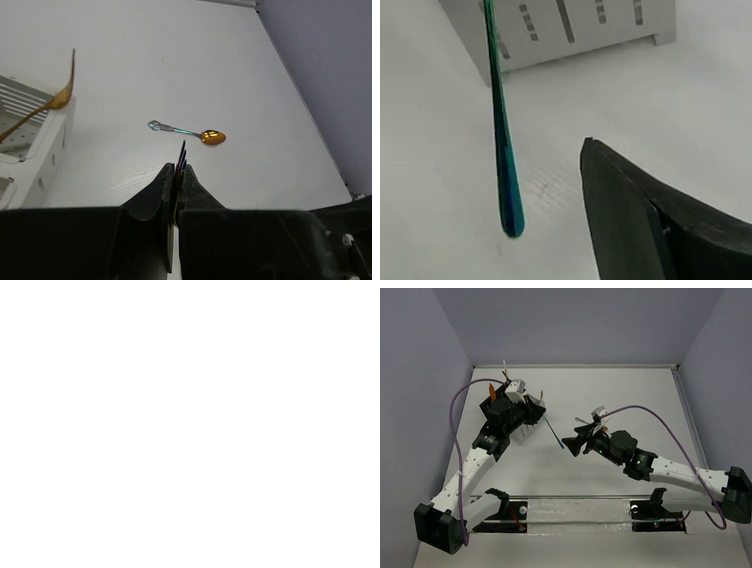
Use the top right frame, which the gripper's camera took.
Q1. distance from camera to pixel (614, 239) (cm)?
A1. 11.9 cm

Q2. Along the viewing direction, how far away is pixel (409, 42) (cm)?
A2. 52.7 cm

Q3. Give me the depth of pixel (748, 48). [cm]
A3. 43.7 cm

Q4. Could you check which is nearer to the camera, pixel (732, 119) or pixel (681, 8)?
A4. pixel (732, 119)

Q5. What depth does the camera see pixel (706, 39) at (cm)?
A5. 45.0 cm

